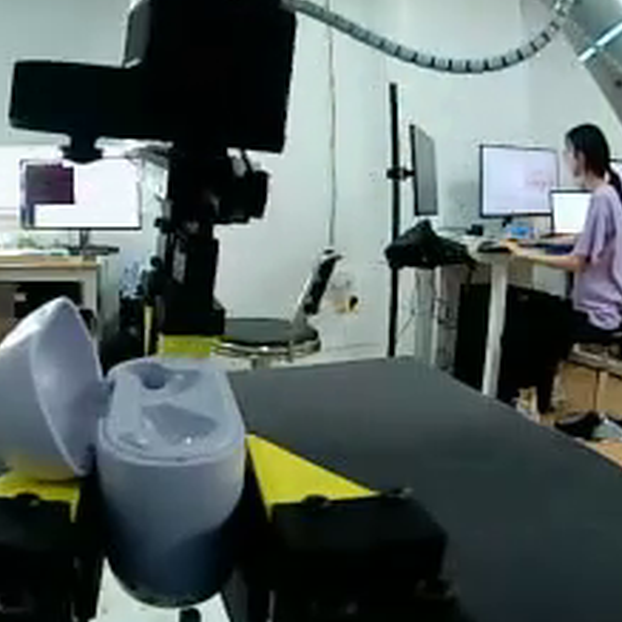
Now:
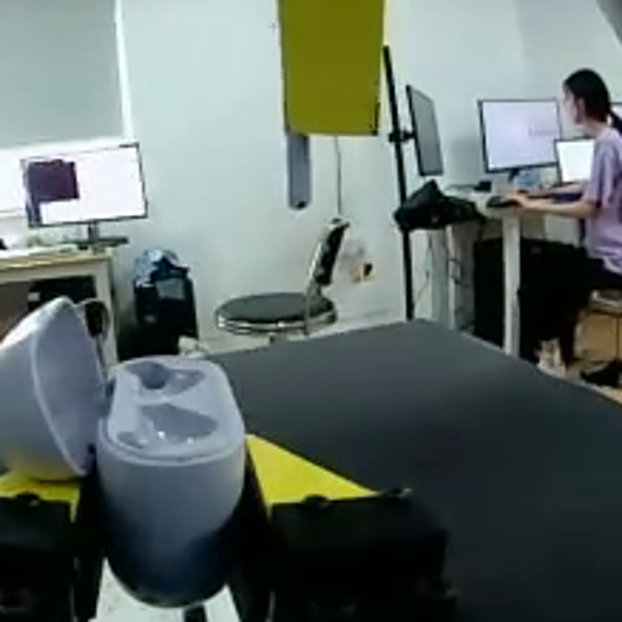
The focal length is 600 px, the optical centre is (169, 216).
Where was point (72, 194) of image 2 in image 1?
[68, 199]
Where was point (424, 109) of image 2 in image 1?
[425, 148]
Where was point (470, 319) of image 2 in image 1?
[450, 360]
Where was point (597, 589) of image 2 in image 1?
[570, 620]
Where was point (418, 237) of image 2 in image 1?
[407, 274]
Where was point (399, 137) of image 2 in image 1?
[397, 174]
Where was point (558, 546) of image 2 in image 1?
[534, 579]
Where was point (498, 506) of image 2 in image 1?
[478, 539]
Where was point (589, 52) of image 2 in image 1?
[592, 107]
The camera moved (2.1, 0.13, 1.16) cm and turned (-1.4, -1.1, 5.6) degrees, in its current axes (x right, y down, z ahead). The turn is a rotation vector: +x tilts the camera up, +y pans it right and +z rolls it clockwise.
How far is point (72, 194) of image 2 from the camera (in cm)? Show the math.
Same point in image 1: (68, 199)
Lens distortion: small
Without the rotation = (68, 199) rotated by (1.4, 1.1, -5.6) degrees = (78, 194)
Shift in x = 78 - 72 = 6 px, too small to triangulate
Estimated depth ≈ 266.0 cm
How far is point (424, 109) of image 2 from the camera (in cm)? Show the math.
Same point in image 1: (425, 148)
Lens distortion: too large to triangulate
Estimated depth ≈ 225.8 cm
